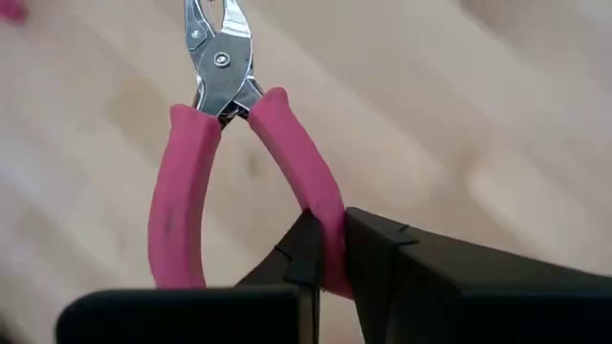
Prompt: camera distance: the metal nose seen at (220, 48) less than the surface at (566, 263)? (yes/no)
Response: Yes.

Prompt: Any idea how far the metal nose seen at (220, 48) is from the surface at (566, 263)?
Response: 25.6 centimetres.

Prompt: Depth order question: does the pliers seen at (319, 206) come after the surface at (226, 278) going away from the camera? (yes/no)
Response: No.

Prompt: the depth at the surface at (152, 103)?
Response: 24.2 centimetres.

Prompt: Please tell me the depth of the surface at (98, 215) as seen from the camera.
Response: 24.6 centimetres.

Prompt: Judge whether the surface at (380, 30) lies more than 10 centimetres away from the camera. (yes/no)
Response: Yes.

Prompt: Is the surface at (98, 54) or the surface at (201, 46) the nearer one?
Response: The surface at (201, 46).

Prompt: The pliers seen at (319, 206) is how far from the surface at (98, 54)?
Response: 25.2 centimetres.

